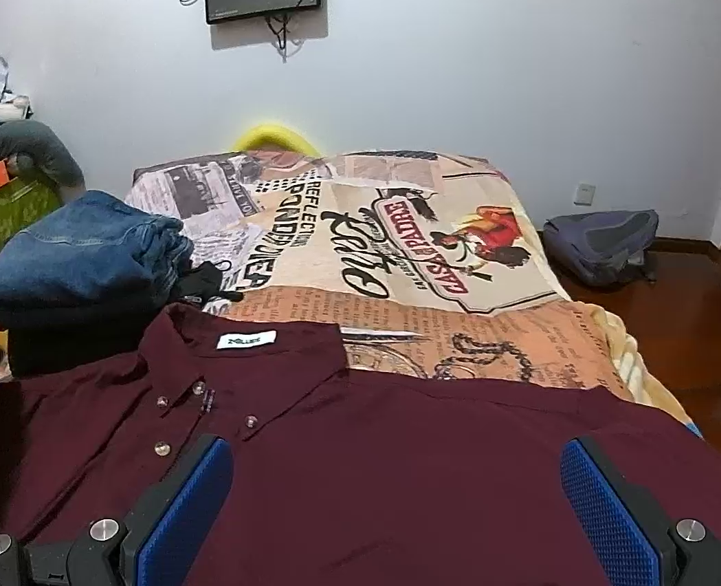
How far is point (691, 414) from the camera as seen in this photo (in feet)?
2.863

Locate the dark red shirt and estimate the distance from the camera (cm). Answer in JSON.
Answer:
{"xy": [379, 490], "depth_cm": 24.0}

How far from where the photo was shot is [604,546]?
0.232 ft

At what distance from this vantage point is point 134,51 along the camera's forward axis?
1.225m

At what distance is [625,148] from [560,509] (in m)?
1.700

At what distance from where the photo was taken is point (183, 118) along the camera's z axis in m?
1.391

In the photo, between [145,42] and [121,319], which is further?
[145,42]

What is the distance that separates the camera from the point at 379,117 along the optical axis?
4.631 feet

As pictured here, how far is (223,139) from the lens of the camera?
1446 mm

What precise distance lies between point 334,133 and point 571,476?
4.902ft

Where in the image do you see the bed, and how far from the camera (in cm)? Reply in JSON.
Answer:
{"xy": [406, 256], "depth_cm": 59.0}

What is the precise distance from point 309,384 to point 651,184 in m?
1.815

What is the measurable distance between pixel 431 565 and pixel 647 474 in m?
0.161

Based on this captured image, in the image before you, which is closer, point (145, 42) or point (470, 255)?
point (470, 255)

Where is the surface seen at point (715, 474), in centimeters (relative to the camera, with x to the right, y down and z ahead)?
(27.9, 13.9, 22.3)

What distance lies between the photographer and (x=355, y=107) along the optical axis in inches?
54.87

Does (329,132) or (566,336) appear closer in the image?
(566,336)

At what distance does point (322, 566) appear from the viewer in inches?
7.58

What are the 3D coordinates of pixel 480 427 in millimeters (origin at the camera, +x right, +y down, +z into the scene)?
(83, 94, 278)
